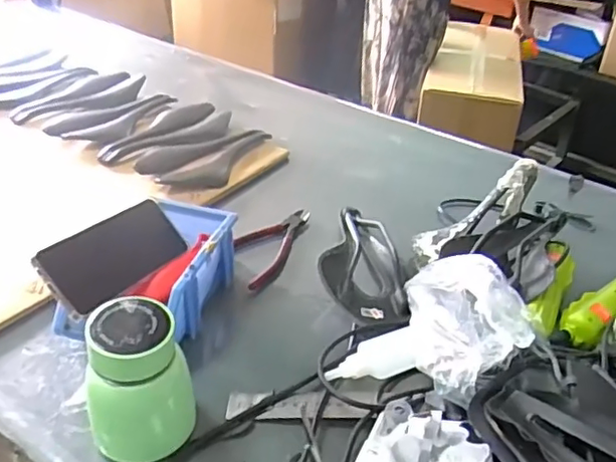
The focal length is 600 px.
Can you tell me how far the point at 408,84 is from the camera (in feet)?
6.87

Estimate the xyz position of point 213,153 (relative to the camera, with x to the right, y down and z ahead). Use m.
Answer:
(-0.142, -0.118, 0.915)

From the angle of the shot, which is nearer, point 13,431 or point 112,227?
point 13,431

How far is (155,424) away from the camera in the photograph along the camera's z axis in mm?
495

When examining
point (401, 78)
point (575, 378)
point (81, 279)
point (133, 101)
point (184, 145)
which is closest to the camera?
point (575, 378)

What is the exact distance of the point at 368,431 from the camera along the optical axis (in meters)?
0.50

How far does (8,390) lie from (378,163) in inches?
24.62

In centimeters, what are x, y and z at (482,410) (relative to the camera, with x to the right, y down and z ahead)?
(14.3, 14.7, 48.5)

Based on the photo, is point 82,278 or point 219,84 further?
point 219,84

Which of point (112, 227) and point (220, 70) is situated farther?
point (220, 70)

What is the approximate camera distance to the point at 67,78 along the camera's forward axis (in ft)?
3.73

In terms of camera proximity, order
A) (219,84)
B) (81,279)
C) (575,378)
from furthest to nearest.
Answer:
(219,84) > (81,279) > (575,378)

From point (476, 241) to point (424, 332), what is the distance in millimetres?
150

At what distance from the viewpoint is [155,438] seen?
0.50 m

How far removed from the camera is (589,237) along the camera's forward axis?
82.3 cm

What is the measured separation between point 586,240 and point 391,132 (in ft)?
1.34

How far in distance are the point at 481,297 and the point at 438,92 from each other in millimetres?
1449

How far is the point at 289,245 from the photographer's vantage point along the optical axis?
2.457 feet

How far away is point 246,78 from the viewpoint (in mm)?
1335

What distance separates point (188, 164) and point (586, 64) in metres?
2.22

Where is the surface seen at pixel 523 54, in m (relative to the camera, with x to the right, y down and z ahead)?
(0.880, -0.722, 2.417)

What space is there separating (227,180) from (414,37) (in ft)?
4.61

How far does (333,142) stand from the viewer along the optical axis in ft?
3.43
